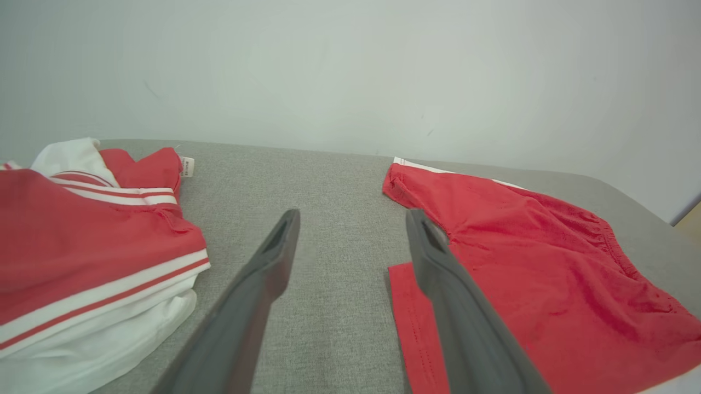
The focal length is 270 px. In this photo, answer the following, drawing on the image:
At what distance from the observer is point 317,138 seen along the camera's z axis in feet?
1.935

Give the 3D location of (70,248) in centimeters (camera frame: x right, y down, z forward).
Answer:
(-17.1, 3.7, 15.9)

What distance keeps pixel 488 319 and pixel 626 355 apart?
0.275 metres

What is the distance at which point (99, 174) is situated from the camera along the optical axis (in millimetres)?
234

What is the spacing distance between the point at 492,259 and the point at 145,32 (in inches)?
24.14

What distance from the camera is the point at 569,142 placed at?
2.318 ft

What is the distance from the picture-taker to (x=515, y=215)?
0.311 meters

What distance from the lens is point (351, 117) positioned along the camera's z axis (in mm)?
575

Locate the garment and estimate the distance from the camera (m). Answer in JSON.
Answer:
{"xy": [536, 274], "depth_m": 0.263}

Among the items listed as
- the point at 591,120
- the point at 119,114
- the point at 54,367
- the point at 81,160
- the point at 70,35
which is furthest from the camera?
the point at 591,120

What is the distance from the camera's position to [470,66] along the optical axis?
553mm

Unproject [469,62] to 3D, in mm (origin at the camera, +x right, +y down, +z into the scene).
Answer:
(251, -262, 547)

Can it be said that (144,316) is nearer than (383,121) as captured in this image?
Yes

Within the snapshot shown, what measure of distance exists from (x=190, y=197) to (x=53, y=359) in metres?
0.169

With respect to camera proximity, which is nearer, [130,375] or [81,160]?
[130,375]

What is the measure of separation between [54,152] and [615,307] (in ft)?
1.794

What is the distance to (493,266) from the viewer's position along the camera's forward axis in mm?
266

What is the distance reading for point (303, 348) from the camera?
182 mm
